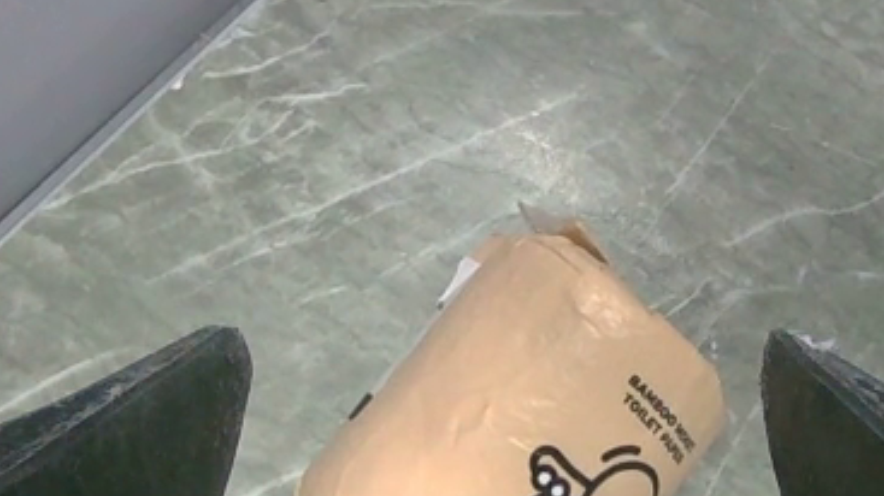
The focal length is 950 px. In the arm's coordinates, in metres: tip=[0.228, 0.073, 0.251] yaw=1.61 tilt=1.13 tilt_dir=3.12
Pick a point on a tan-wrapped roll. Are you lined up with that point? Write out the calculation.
Tan-wrapped roll: at (480, 494)
Spot straight below the gripper: (492, 412)
Error right in the picture ≈ -0.003 m
Error up in the picture ≈ -0.024 m
Picture right, in the arm's axes = (cos(yaw), sin(yaw)) = (cos(1.61), sin(1.61)) = (-0.039, 0.999)
Picture up, in the arm's axes = (-sin(yaw), cos(yaw)) = (-0.999, -0.039)
Move = error right * picture right + error up * picture up = -0.003 * (-0.039, 0.999) + (-0.024) * (-0.999, -0.039) = (0.024, -0.002) m
Target = tip + move = (0.228, 0.073) + (0.024, -0.002) = (0.252, 0.071) m
Length of the move = sqrt(0.024^2 + (-0.002)^2) = 0.024 m
Lined up (within 0.02 m)? 0.024 >= 0.02, so no
